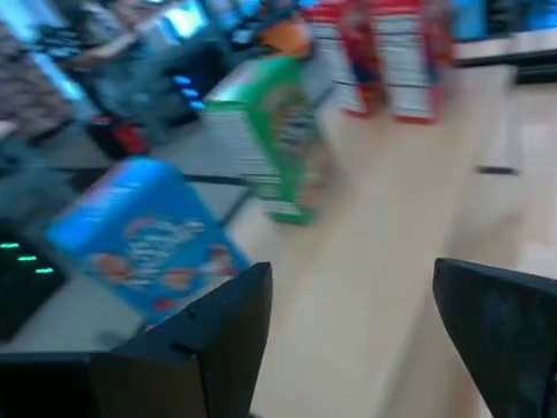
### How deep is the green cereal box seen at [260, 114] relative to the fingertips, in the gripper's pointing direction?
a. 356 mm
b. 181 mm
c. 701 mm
b

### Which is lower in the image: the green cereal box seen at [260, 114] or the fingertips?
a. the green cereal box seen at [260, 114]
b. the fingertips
b

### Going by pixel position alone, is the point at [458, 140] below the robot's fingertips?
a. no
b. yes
a

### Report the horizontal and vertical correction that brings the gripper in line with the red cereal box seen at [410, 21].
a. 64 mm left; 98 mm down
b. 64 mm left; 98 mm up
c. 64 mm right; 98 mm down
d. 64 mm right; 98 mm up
d

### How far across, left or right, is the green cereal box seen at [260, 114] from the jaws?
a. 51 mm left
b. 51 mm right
a

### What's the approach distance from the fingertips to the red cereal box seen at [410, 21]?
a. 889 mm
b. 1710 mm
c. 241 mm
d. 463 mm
c

